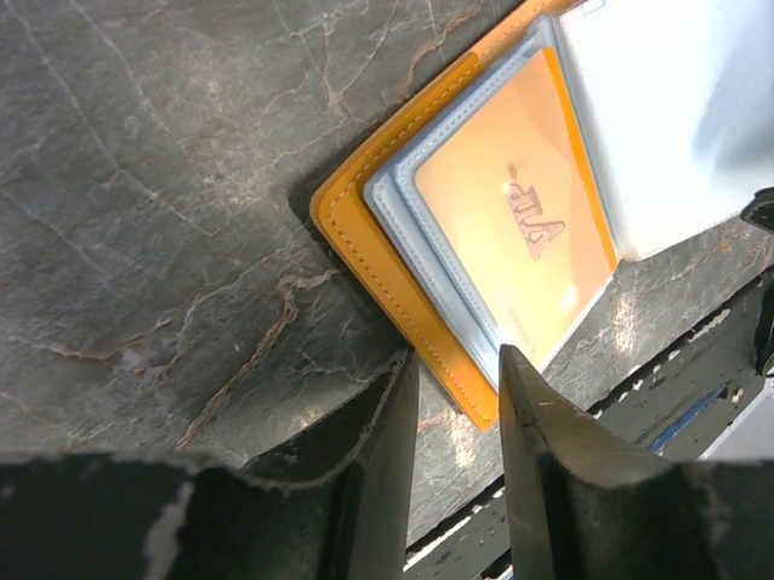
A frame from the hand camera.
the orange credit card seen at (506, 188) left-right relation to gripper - right
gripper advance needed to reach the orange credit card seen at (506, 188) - 3 centimetres
